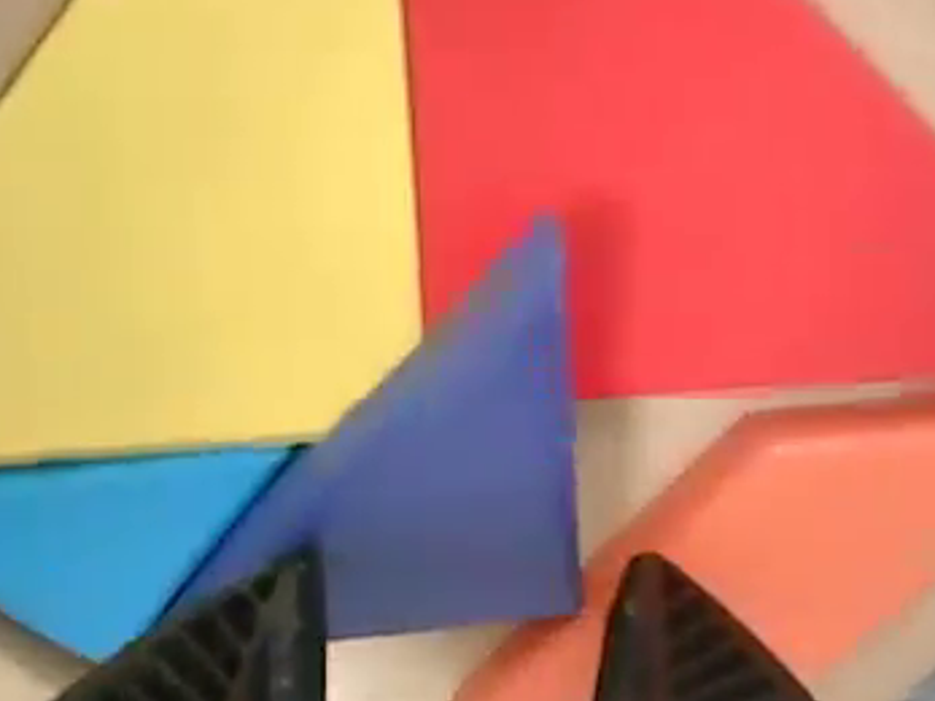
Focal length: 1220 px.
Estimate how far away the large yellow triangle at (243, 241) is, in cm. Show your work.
Actual size: about 4.7 cm
Opposite edges: (16, 79), (402, 355)
Size in pixels = sqrt((402 - 16)^2 + (355 - 79)^2) = 475 px
Depth = focal length * actual size / size in pixels = 1220 * 4.7 / 475 = 12.1 cm
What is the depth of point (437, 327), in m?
0.127
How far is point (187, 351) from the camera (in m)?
0.130
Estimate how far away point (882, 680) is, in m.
0.148
